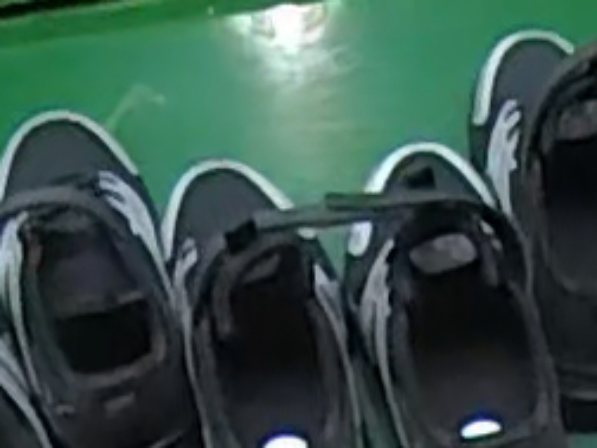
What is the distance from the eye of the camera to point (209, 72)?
884 mm

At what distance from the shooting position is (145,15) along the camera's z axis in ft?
2.90

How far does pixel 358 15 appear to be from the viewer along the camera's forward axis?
893mm

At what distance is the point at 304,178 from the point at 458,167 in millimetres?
185

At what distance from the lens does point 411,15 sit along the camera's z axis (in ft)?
2.94

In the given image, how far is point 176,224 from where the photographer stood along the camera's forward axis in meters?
0.73

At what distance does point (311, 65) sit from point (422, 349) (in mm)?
266

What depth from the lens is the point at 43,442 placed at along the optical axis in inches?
26.52

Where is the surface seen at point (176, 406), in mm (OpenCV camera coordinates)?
(-56, 83, 698)

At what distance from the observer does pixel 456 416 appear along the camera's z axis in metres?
0.68

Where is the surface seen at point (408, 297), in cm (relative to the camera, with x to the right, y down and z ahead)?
(4.7, 3.1, 64.3)

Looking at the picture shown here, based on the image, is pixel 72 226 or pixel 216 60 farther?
pixel 216 60

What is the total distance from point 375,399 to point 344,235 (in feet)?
0.30

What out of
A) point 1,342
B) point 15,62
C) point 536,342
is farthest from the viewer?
point 15,62

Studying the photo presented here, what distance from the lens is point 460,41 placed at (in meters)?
0.90

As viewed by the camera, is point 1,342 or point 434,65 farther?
point 434,65

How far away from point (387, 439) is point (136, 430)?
114 millimetres

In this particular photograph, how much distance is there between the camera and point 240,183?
74.4cm

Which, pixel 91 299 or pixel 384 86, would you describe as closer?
pixel 91 299

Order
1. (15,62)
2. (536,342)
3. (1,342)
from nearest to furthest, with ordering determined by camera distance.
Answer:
(536,342), (1,342), (15,62)

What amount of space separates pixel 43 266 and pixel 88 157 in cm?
8.5

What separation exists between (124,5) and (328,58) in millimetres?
120

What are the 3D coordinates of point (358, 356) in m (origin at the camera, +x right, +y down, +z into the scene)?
(0.028, 0.063, 0.714)
